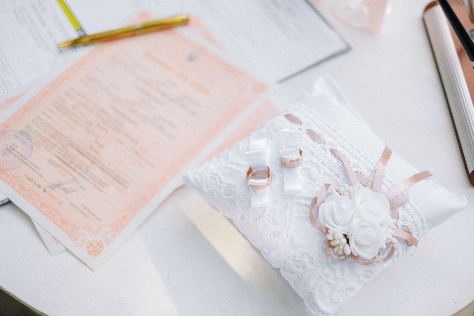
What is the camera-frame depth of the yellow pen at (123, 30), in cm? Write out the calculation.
Edges: (58, 46), (188, 18)
True span parallel to the image plane ≈ 14.0 cm
Span in the image = √((188 − 58)² + (46 − 18)²) = 133 px
Focal length ≈ 700 px
Depth = focal length × true span / span in the image = 700 × 14.0 / 133 = 73.7 cm
